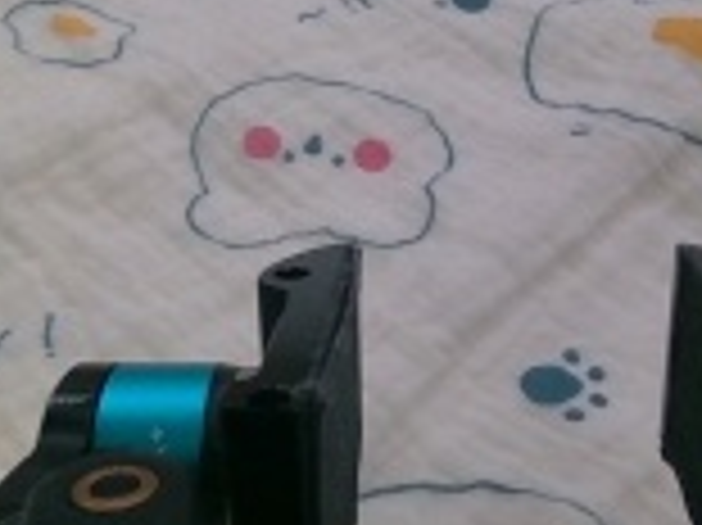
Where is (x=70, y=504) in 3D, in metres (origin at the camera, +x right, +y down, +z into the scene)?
(-0.019, 0.017, 0.068)

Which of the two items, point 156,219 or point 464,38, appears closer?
point 156,219

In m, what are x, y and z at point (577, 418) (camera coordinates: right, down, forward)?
(0.039, 0.027, 0.166)

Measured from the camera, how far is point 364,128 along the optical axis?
8.40 inches

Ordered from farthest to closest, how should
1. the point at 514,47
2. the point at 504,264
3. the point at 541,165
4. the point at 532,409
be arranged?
1. the point at 514,47
2. the point at 541,165
3. the point at 504,264
4. the point at 532,409

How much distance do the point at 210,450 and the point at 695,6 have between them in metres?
0.22

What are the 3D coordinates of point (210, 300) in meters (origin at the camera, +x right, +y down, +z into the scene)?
(-0.025, 0.007, 0.179)

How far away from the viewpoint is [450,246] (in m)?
0.19

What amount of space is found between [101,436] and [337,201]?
12.2 centimetres

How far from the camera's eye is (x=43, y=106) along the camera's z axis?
0.21 m

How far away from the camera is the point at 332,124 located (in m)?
0.21

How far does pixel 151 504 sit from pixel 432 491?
0.308 ft

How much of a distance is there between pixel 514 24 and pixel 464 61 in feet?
0.07

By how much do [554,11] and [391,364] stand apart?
0.395ft

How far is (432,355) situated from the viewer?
174 mm

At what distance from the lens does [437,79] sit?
227mm

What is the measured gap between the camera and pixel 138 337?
0.569 ft

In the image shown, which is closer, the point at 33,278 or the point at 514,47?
the point at 33,278

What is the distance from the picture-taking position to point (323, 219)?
195mm

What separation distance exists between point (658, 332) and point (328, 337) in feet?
0.37

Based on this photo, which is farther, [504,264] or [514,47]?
[514,47]

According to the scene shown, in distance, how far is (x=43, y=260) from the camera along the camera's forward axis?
0.18m

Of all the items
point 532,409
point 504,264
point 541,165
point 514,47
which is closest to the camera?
point 532,409
